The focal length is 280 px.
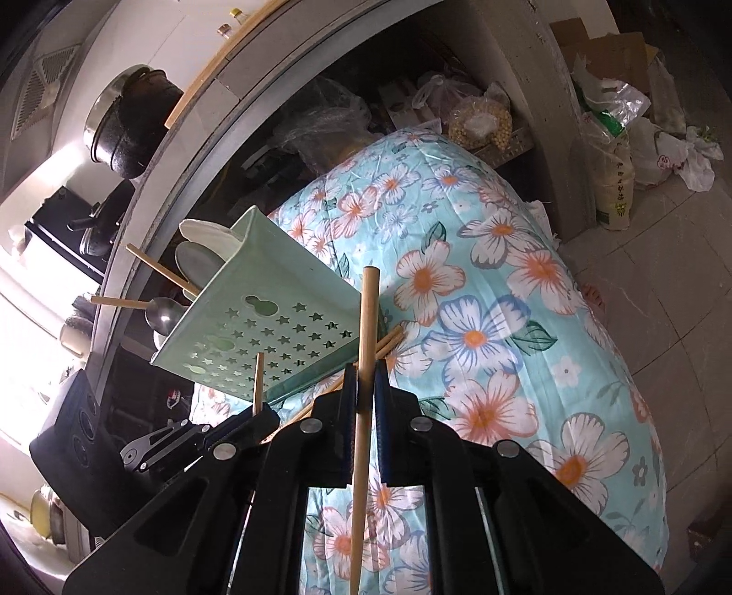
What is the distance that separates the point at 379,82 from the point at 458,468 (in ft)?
3.01

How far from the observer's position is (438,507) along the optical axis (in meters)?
0.05

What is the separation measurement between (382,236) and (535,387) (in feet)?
0.68

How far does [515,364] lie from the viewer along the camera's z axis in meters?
0.16

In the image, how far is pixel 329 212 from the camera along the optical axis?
367 millimetres

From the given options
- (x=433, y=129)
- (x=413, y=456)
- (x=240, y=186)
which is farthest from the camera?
(x=240, y=186)

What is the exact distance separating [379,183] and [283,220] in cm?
18.5

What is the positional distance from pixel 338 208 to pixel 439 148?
6.26 inches

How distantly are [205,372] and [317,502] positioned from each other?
16.1cm

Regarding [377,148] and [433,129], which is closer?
[377,148]

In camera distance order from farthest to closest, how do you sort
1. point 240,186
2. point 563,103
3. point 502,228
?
1. point 240,186
2. point 563,103
3. point 502,228

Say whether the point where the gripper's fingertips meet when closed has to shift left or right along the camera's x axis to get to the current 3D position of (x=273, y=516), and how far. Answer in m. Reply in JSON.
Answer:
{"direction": "left", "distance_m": 0.021}

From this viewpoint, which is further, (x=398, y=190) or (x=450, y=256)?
(x=398, y=190)

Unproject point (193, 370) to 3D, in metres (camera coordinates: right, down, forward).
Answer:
(-0.166, 0.067, 0.234)

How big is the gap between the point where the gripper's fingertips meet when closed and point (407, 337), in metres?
0.10

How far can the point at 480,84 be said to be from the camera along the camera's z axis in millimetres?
474

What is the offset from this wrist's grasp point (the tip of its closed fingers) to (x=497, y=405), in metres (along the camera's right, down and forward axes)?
(0.084, 0.029, 0.025)

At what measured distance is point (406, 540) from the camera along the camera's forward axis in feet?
0.45

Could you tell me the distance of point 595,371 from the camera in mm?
121

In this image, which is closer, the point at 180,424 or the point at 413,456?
the point at 413,456

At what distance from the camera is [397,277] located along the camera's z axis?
254mm

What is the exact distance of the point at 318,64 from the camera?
302mm

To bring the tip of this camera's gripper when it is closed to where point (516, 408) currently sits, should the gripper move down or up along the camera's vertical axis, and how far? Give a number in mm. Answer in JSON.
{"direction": "down", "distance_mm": 29}

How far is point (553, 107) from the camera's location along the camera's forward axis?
0.35m

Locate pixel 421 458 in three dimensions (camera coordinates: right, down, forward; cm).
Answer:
(1.7, 4.6, 7.2)

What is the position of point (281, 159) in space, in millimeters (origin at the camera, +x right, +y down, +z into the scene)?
(-259, -451, 783)

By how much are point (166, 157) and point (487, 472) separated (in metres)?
0.53
